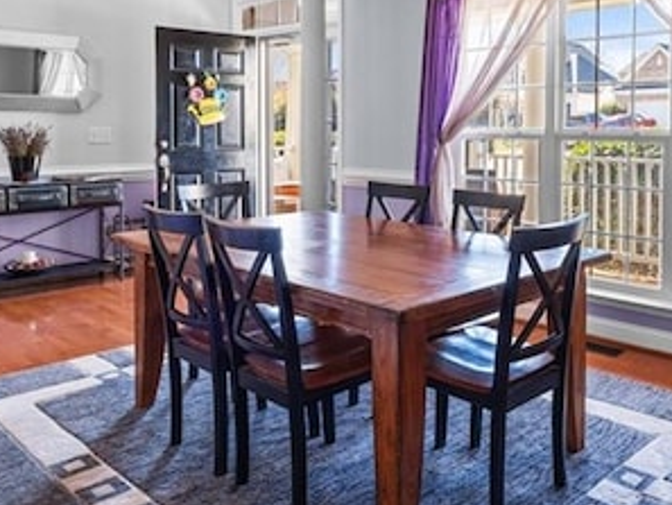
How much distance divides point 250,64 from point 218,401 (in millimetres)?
4536

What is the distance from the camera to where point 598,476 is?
7.90 feet

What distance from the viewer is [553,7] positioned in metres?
3.67

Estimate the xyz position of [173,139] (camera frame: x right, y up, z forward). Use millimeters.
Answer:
(-1351, 983, 6103)

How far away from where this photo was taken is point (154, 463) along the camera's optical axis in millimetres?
2714

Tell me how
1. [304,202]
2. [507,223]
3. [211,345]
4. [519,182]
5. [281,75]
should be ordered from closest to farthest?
[211,345], [507,223], [519,182], [304,202], [281,75]

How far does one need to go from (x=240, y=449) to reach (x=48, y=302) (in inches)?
125

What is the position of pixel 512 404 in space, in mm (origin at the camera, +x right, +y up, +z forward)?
(543, -456, 2122)

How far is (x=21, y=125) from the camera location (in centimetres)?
555

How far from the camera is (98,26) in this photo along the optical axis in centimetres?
577

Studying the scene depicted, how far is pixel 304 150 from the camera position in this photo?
4.92 metres

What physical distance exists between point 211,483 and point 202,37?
449 centimetres

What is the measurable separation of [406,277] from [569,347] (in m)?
0.66

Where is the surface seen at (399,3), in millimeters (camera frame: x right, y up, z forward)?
(432, 1688, 4547)

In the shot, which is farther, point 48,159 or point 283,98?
point 283,98

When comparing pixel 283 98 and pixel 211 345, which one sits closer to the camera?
pixel 211 345

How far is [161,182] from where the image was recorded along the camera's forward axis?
6162mm

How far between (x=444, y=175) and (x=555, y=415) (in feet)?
7.34

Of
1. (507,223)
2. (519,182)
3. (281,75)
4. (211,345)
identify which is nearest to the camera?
(211,345)

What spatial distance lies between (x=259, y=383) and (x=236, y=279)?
0.34 meters

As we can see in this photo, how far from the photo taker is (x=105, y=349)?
4.09 meters

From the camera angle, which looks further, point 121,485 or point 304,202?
point 304,202

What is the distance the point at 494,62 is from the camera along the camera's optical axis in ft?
12.8
